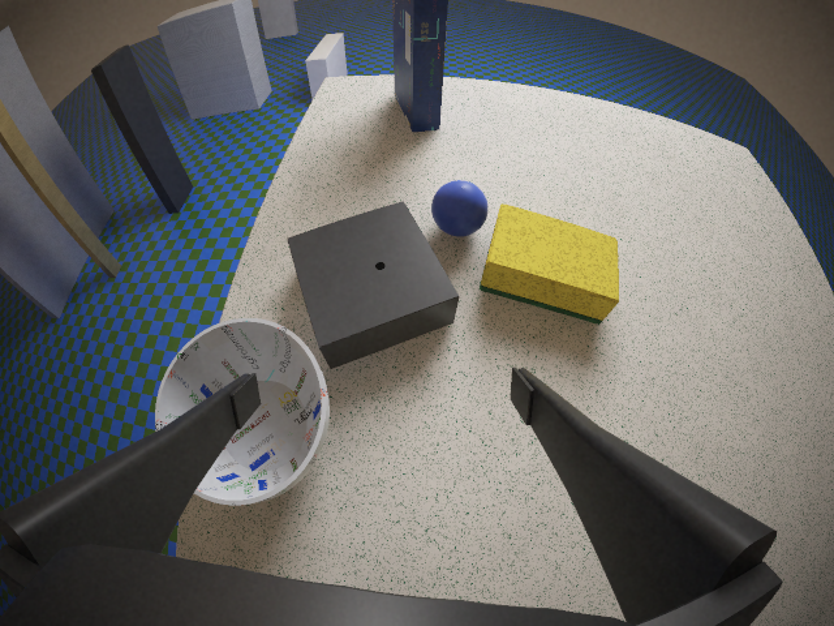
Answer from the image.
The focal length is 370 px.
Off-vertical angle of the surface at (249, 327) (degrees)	7
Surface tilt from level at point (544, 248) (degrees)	0
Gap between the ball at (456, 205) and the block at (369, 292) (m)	0.02
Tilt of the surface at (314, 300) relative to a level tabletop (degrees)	0
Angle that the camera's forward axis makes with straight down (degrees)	29
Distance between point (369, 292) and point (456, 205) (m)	0.10
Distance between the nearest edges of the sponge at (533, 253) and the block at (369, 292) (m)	0.03
